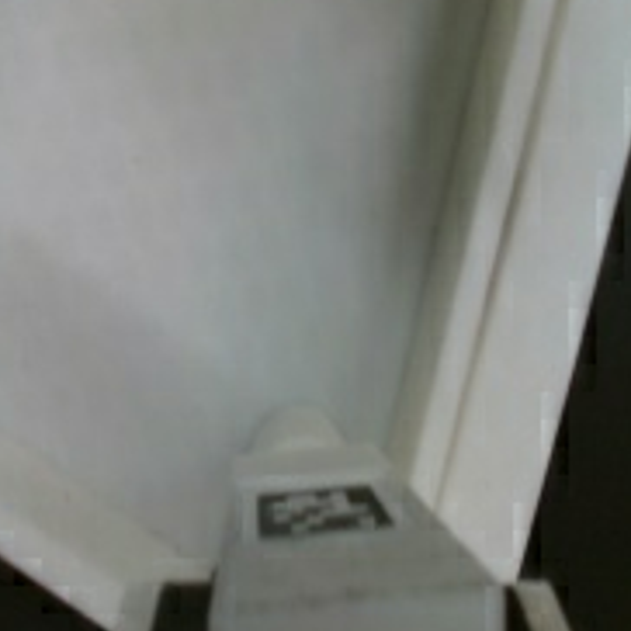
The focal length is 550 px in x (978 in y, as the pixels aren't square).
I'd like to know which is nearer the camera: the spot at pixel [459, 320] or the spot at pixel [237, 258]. the spot at pixel [459, 320]
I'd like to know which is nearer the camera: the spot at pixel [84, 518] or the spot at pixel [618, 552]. the spot at pixel [84, 518]
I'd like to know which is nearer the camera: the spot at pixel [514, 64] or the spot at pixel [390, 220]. the spot at pixel [514, 64]
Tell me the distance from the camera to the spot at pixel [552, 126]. 12.4 cm
